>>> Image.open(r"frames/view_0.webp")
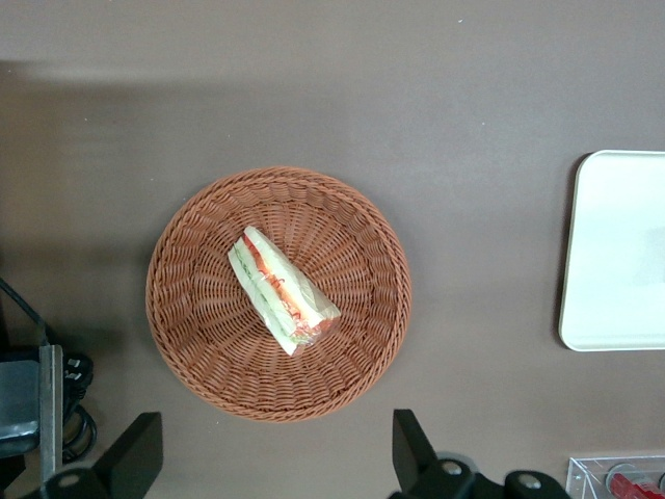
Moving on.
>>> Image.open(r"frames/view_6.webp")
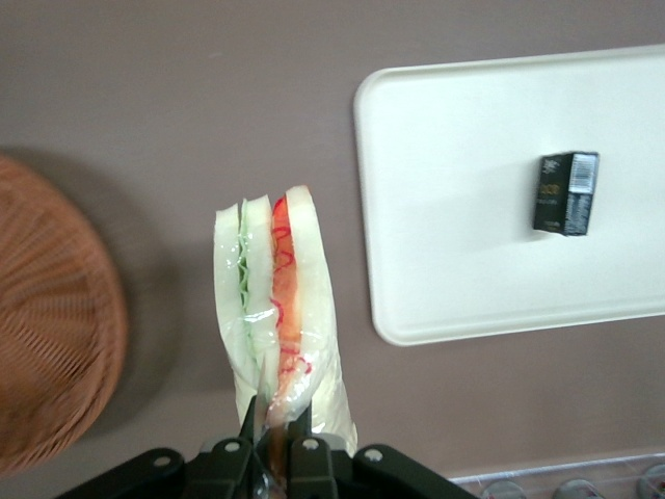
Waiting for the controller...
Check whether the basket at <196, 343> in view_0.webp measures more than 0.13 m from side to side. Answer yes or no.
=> Yes.
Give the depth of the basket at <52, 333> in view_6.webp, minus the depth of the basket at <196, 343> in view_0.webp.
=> -0.101 m.
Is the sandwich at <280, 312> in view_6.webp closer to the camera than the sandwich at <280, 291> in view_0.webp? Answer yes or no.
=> Yes.
